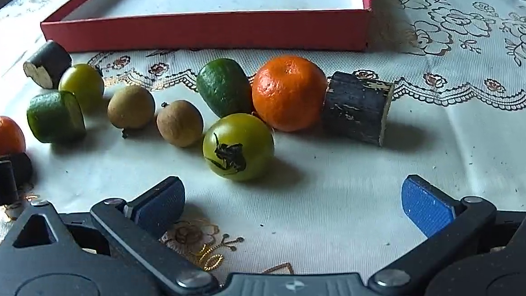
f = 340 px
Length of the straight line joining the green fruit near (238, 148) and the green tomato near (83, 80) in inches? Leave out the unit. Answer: 5.3
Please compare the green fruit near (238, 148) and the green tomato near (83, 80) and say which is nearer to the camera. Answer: green fruit
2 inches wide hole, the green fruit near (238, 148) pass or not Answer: Yes.
